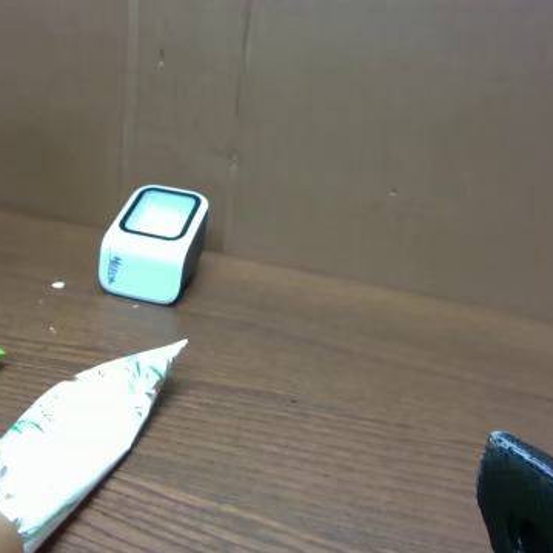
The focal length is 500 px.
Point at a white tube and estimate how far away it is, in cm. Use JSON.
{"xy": [70, 439], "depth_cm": 29.4}
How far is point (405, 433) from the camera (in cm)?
38.6
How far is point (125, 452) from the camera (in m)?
0.334
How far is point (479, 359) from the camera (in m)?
0.497
